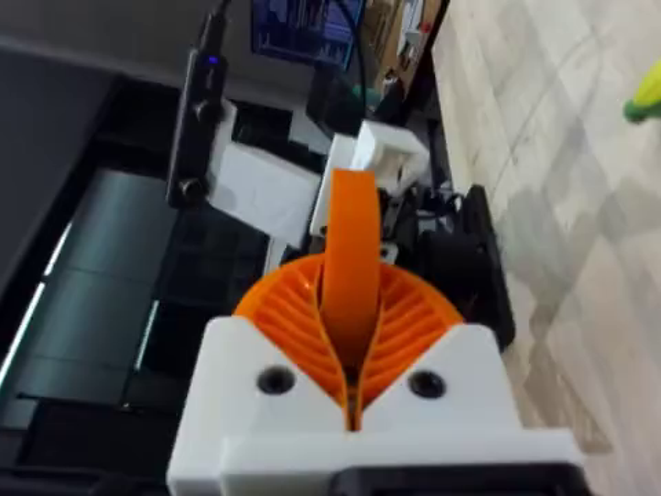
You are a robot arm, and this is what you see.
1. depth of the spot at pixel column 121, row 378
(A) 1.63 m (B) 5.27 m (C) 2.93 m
(C) 2.93 m
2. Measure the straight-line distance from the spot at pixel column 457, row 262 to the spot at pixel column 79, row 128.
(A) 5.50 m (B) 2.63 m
(B) 2.63 m
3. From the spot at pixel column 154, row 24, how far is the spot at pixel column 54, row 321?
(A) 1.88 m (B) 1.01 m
(A) 1.88 m
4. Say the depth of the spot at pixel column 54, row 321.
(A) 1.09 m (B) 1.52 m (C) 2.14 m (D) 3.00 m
(D) 3.00 m
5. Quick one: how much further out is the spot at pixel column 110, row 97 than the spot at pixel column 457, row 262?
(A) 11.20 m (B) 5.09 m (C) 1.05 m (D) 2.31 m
(D) 2.31 m
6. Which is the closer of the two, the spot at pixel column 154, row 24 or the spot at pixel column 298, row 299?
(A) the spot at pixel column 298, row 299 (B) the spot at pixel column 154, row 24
(A) the spot at pixel column 298, row 299
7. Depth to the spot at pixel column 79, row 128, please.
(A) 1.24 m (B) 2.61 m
(B) 2.61 m
